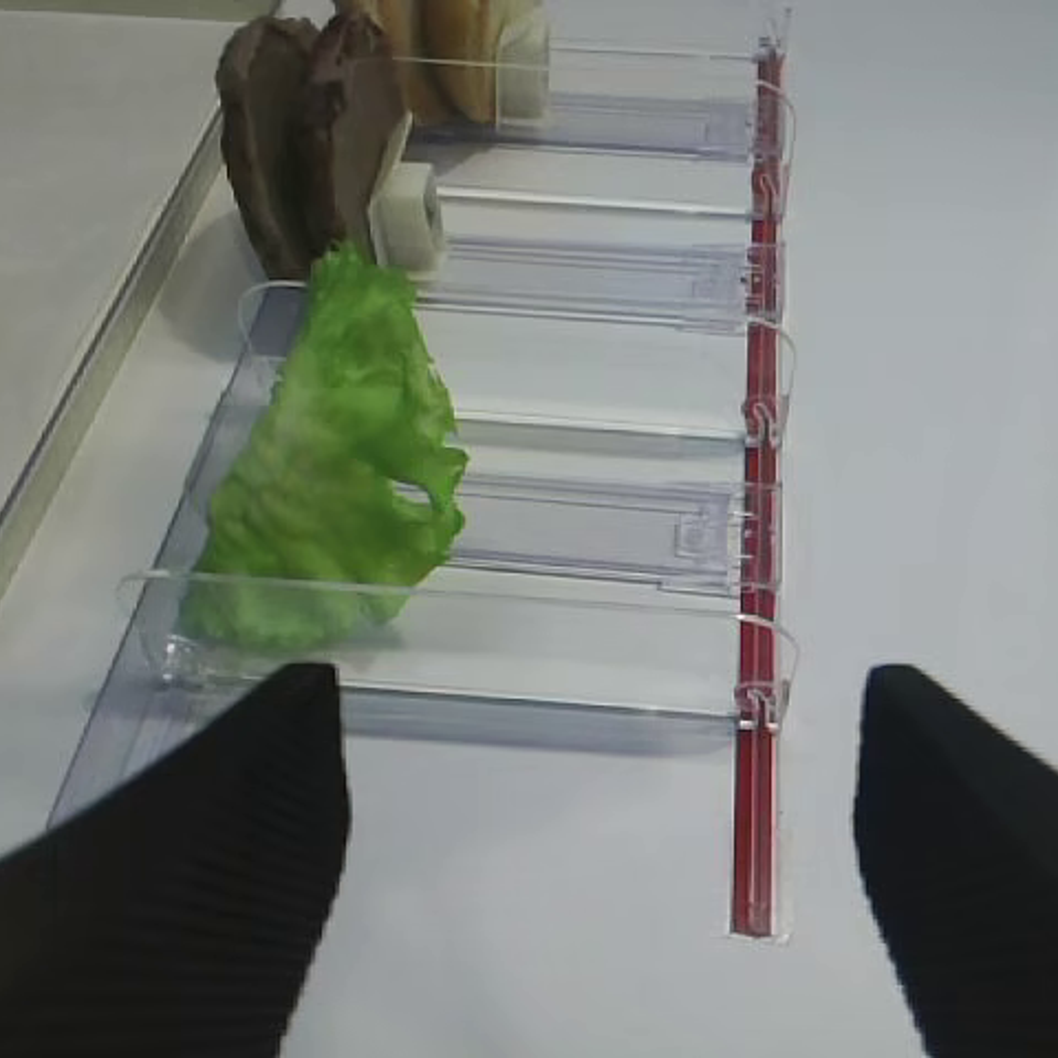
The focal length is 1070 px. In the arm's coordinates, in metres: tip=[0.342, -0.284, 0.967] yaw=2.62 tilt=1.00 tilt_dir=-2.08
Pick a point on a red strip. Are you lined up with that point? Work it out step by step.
Red strip: pixel (752, 854)
Where the gripper would land, going straight down: (618, 1008)
Offset right in the image: about 0.036 m
Offset up in the image: about 0.037 m
Image right, in the arm's axes = (cos(yaw), sin(yaw)) = (cos(2.62), sin(2.62)) = (-0.867, 0.498)
Image up, in the arm's axes = (-sin(yaw), cos(yaw)) = (-0.498, -0.867)
Move = offset right * image right + offset up * image up = 0.036 * (-0.867, 0.498) + 0.037 * (-0.498, -0.867) = (-0.050, -0.014) m
Target = tip + move = (0.342, -0.284) + (-0.050, -0.014) = (0.292, -0.298) m
Length of the move = sqrt((-0.050)^2 + (-0.014)^2) = 0.052 m
Lined up (within 0.02 m)? 0.052 >= 0.02, so no
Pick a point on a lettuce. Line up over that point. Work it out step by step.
Lettuce: pixel (355, 424)
Where the gripper would land, going straight down: (618, 1008)
Offset right in the image: about -0.067 m
Offset up in the image: about 0.127 m
Image right, in the arm's axes = (cos(yaw), sin(yaw)) = (cos(2.62), sin(2.62)) = (-0.867, 0.498)
Image up, in the arm's axes = (-sin(yaw), cos(yaw)) = (-0.498, -0.867)
Move = offset right * image right + offset up * image up = -0.067 * (-0.867, 0.498) + 0.127 * (-0.498, -0.867) = (-0.005, -0.143) m
Target = tip + move = (0.342, -0.284) + (-0.005, -0.143) = (0.337, -0.427) m
Length of the move = sqrt((-0.005)^2 + (-0.143)^2) = 0.143 m
Lined up before moving (within 0.02 m)? 0.143 >= 0.02, so no
